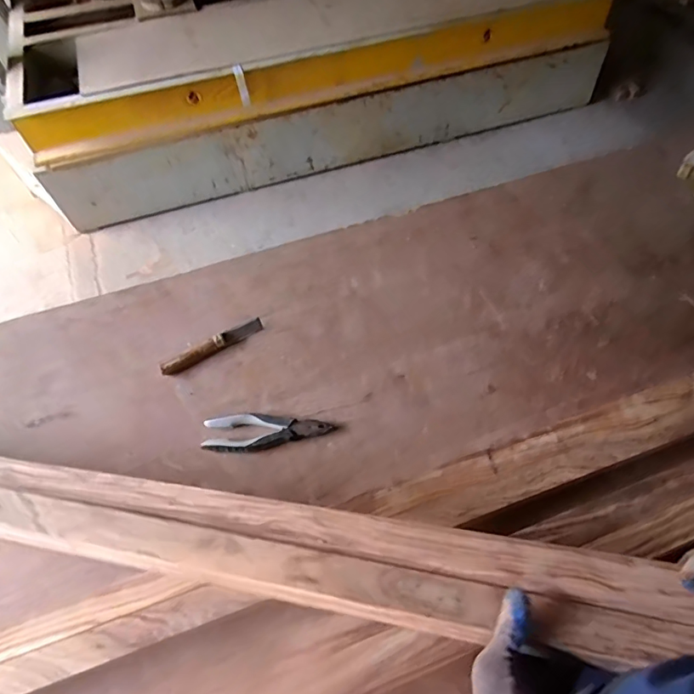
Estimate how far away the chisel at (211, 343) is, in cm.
84.1
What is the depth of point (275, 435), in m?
0.759
